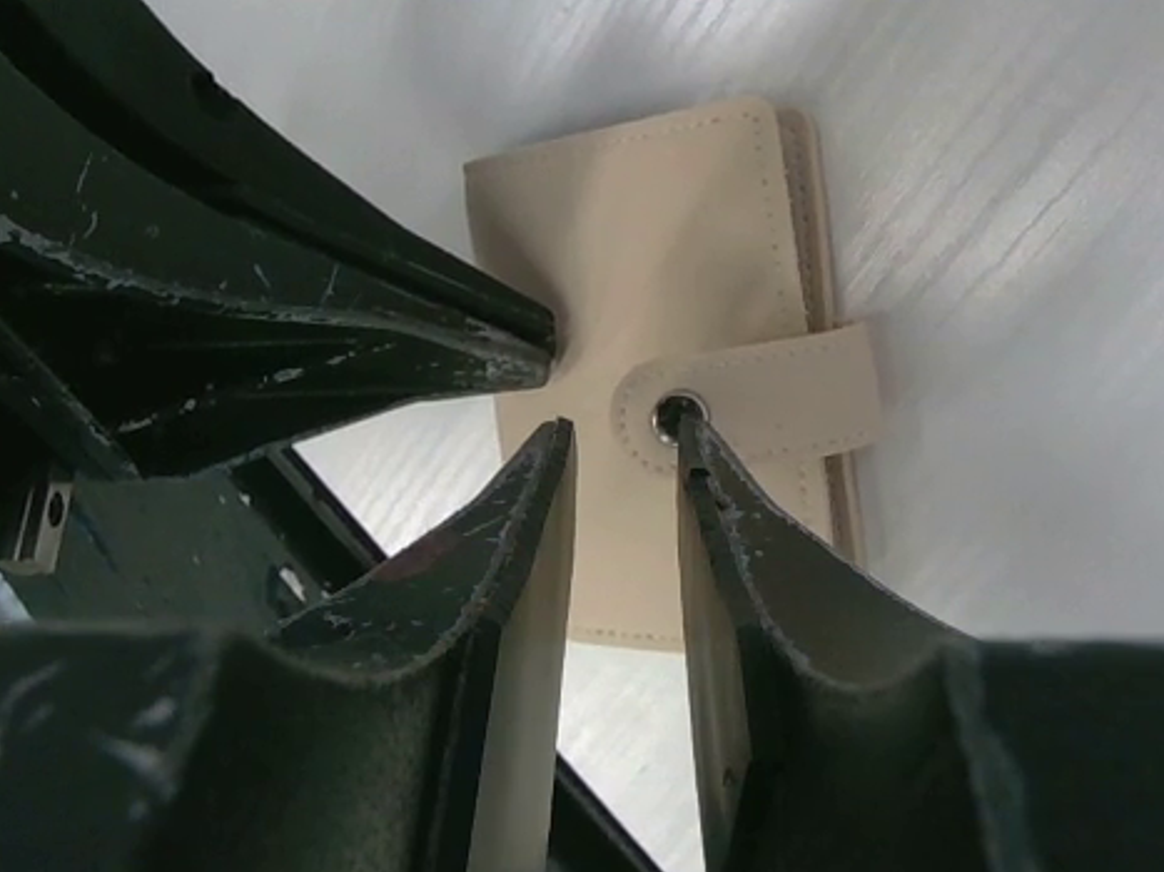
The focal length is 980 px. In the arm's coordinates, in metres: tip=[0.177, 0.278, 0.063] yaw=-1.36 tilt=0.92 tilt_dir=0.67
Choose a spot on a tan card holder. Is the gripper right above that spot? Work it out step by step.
Tan card holder: at (669, 232)
Where the gripper would land: (696, 417)
Offset right in the picture ≈ -0.014 m
Offset up in the picture ≈ 0.032 m
Picture right, in the arm's axes = (cos(yaw), sin(yaw)) = (cos(-1.36), sin(-1.36)) = (0.209, -0.978)
Picture up, in the arm's axes = (-sin(yaw), cos(yaw)) = (0.978, 0.209)
Move = offset right × picture right + offset up × picture up = -0.014 × (0.209, -0.978) + 0.032 × (0.978, 0.209) = (0.028, 0.020) m
New position = tip + move = (0.177, 0.278) + (0.028, 0.020) = (0.205, 0.298) m
Distance to move = √(0.028² + 0.020²) = 0.034 m
Lined up (within 0.02 m)? 0.034 ≥ 0.02, so no
